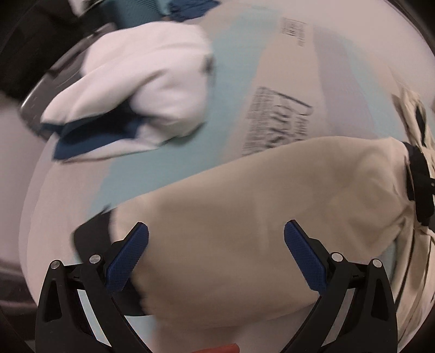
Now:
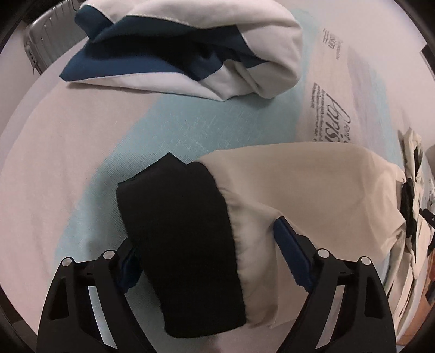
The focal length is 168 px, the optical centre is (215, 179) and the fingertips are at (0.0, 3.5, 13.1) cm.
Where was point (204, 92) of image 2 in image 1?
[142, 146]
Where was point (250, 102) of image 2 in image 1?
[177, 141]
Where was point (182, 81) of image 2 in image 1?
[125, 144]
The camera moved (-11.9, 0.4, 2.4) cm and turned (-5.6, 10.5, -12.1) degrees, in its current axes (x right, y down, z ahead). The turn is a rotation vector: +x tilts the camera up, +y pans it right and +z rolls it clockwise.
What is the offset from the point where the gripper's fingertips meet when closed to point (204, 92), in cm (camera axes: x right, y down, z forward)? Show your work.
Same point in image 1: (142, 146)
Lens distortion: too large to triangulate
Depth ≈ 16.5 cm
Right of the camera ≈ -1.2 cm
Down from the camera ≈ -9.5 cm
From the fingertips = (right, down, depth) − fingertips = (-1.2, -9.5, 16.5) − (0.0, 3.5, 13.1) = (-1.2, -13.0, 3.4) cm
Would the fingertips close on that exact spot? no
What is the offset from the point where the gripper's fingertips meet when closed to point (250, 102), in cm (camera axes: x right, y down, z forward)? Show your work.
Same point in image 1: (177, 141)
Lens distortion: small
Corrected for the turn = (177, 141) rotated by (5.6, -10.5, 12.1) degrees = (153, 109)
Shift in x = 153 − 250 = -97 px
Pixels from centre = 153 − 215 = -62 px
Depth = (focal length × move right − pixels from centre × move ahead) ÷ shift = (168 × (-11.9) − (-62) × 2.4) ÷ (-97) = (-1999.2 − (-148.8)) ÷ (-97) = -1850.4 ÷ (-97) = 19.1 cm
Right of the camera ≈ 4.4 cm
Down from the camera ≈ -9.7 cm
From the fingertips = (right, down, depth) − fingertips = (4.4, -9.7, 19.1) − (0.0, 3.5, 13.1) = (4.4, -13.2, 6.0) cm
Would the fingertips close on that exact spot? no
